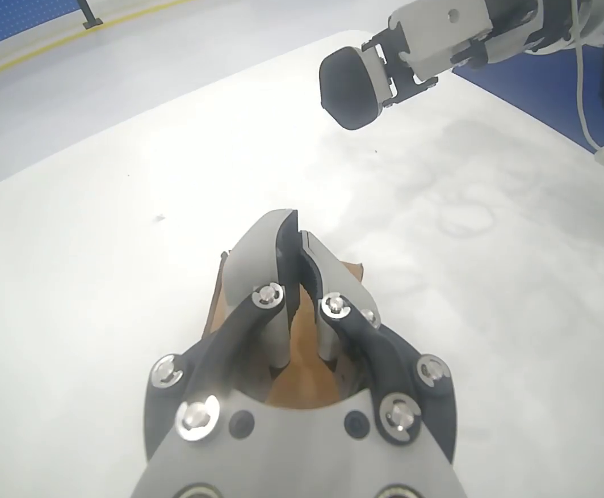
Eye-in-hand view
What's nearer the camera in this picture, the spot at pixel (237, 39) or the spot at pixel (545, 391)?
The spot at pixel (545, 391) is closest.

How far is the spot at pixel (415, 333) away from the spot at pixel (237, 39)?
About 88.0 inches apart.

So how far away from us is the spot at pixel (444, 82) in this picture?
15.3 inches.

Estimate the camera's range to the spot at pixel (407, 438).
I'd estimate 2.2 inches.

